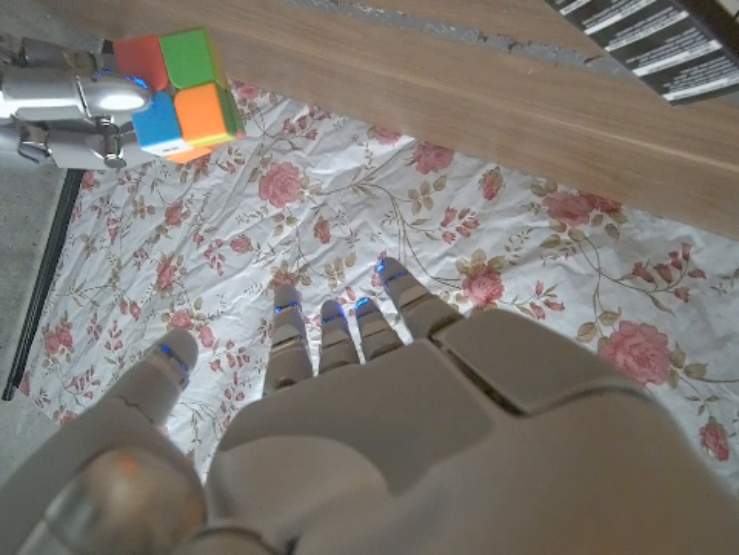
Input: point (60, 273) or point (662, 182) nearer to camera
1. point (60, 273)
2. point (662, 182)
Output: 2.
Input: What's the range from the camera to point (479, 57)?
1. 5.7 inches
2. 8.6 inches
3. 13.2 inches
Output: 3.
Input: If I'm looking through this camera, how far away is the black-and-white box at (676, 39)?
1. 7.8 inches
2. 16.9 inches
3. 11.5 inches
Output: 1.
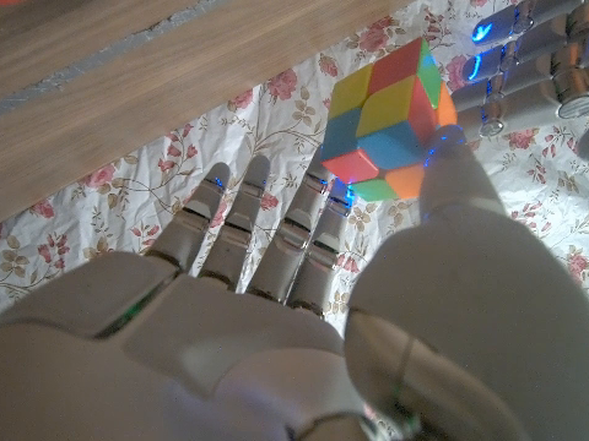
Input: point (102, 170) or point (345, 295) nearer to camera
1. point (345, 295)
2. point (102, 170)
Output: 2.
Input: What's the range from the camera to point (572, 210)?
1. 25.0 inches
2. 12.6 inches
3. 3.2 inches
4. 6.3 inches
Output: 1.
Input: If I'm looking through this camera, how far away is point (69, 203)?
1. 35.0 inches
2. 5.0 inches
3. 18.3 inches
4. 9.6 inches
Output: 3.
